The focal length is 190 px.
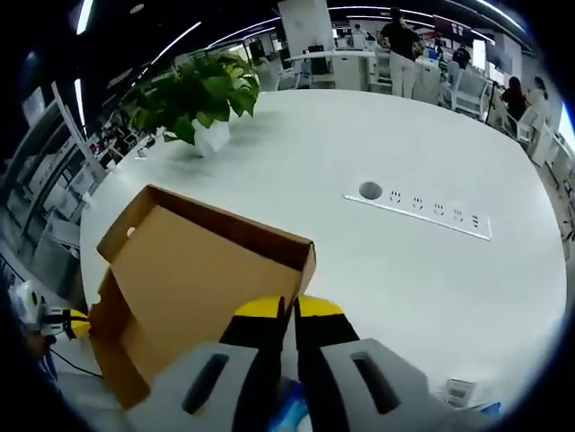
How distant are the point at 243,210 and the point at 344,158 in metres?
0.225

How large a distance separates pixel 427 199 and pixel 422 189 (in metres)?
0.023

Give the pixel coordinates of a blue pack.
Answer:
(290, 416)

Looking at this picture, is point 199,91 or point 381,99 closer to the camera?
point 199,91

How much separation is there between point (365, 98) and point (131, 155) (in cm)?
142.3

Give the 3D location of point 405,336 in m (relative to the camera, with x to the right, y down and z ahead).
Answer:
(0.138, 0.146, 0.156)

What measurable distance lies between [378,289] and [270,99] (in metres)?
0.829

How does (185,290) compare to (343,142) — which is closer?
(185,290)

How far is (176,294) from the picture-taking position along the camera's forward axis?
6.32 inches

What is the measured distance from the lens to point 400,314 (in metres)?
0.175

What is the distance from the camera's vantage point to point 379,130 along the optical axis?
41.4 centimetres

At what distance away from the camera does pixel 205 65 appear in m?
0.320

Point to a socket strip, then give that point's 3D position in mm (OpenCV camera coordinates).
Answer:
(422,211), at (217, -1, 251)

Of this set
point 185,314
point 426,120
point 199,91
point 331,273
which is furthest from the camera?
point 426,120

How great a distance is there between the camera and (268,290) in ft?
0.499

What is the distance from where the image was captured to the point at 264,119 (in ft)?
1.929

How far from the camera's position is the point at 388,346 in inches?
6.09

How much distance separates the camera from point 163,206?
0.853 feet

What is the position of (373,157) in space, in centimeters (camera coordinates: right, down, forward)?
(17.4, -11.2, 35.2)
